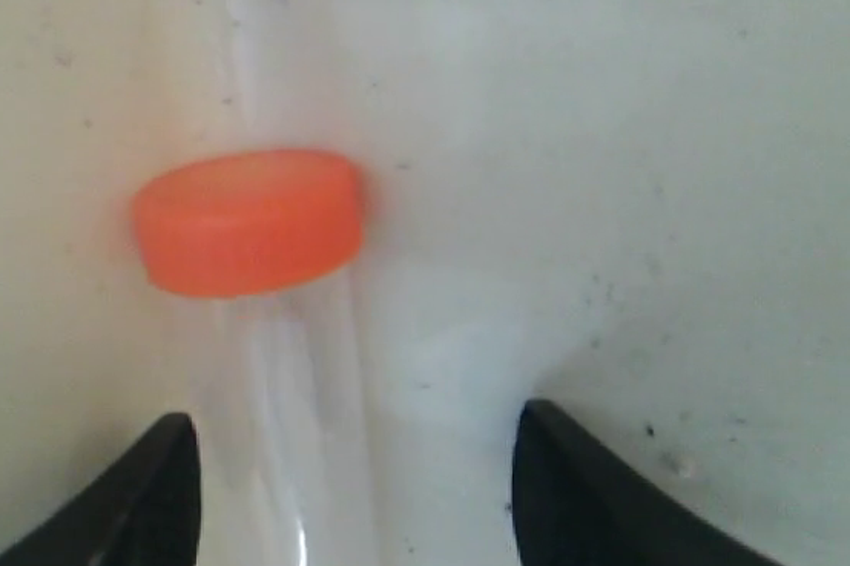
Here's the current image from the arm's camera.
Q: How far are you from the orange cap? Measure from the fingertips. Report lengths in inches.
A: 2 inches
